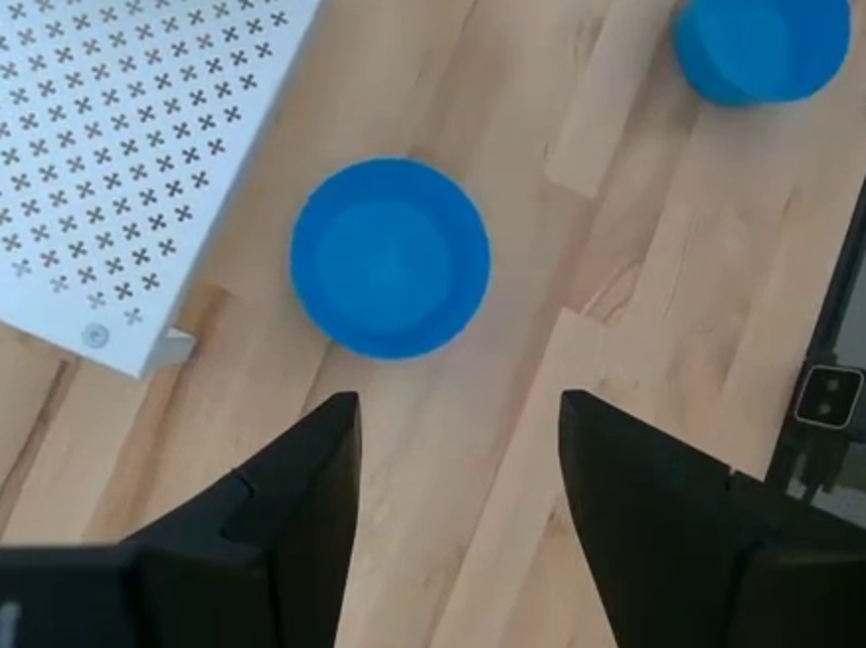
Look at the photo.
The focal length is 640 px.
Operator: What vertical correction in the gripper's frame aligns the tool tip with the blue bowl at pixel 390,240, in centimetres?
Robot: down 4.3 centimetres
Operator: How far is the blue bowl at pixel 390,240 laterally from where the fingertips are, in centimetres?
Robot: left 2.2 centimetres
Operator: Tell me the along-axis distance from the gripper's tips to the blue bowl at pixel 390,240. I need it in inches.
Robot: 12.5 inches
